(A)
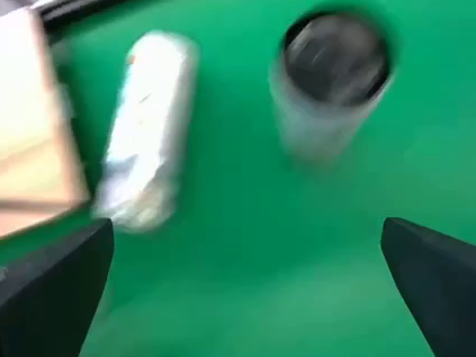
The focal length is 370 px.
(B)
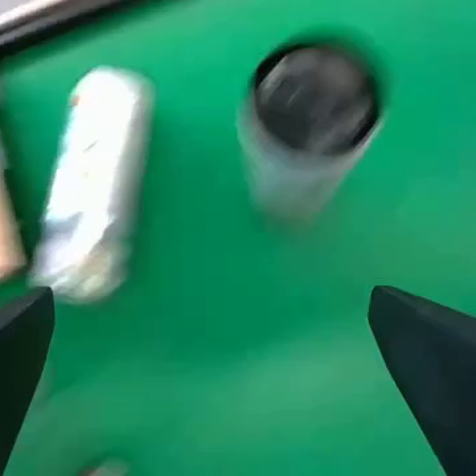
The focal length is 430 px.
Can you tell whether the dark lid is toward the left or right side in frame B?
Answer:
right
